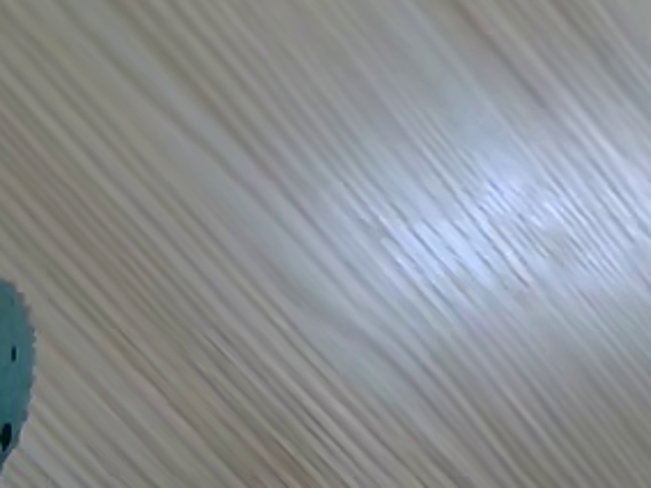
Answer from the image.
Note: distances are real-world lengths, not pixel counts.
| direct distance point 504,28–point 192,307 | 4in. |
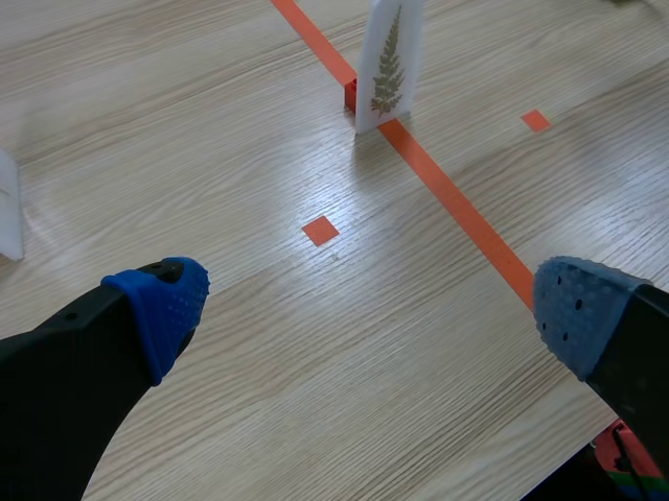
| direct distance point 77,379–point 283,169 | 10in. |
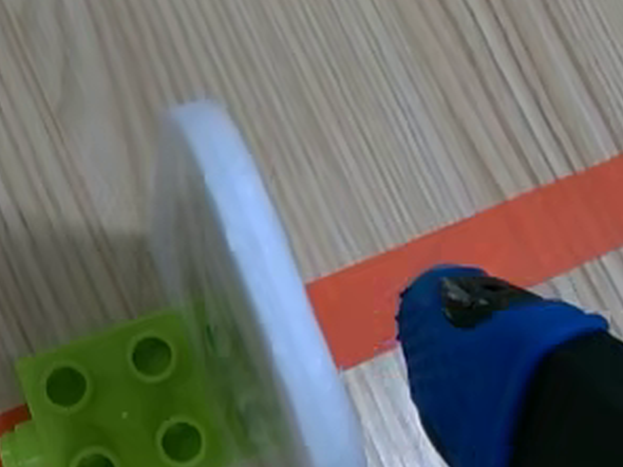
| direct distance point 613,34–the green brick at 125,415 | 6in. |
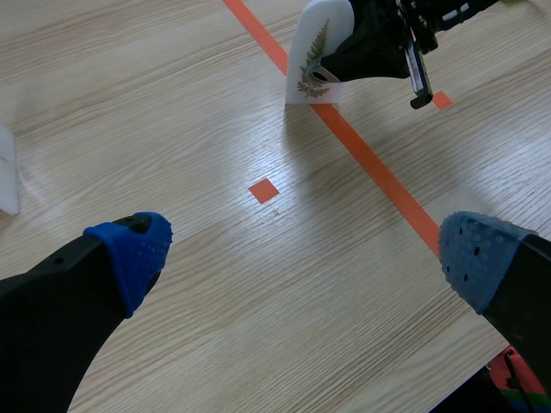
| direct distance the green fern at 314,57–point 338,72 | 1in. |
